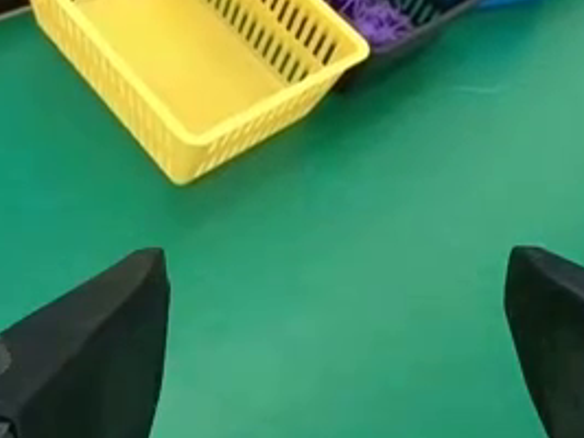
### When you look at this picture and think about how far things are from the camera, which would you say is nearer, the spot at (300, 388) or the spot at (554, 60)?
the spot at (300, 388)

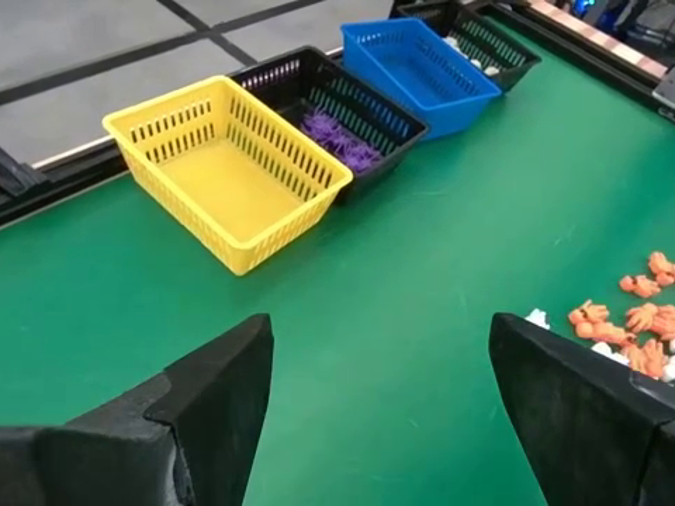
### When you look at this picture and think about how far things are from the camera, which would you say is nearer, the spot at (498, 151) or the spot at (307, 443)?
the spot at (307, 443)

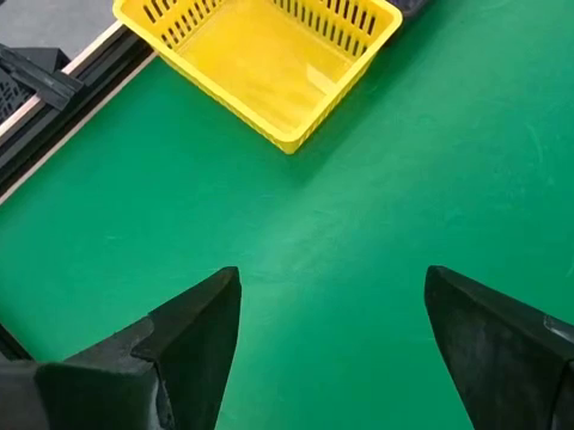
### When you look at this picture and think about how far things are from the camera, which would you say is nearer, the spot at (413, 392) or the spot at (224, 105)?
the spot at (413, 392)

